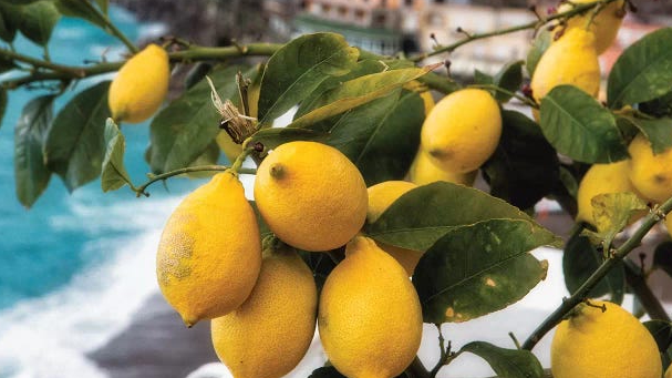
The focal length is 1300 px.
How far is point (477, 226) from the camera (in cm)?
78.3
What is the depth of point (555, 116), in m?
0.984
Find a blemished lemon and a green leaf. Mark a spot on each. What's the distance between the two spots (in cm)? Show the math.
Blemished lemon: pixel (369, 317), depth ≈ 74.1 cm
Green leaf: pixel (436, 214), depth ≈ 80.5 cm
Offset across the image ≈ 7.1 cm
Depth offset = 80.5 - 74.1 = 6.4 cm
Total distance = sqrt(offset across the image^2 + depth offset^2) = sqrt(7.1^2 + 6.4^2) = 9.6 cm
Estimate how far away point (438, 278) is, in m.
0.806
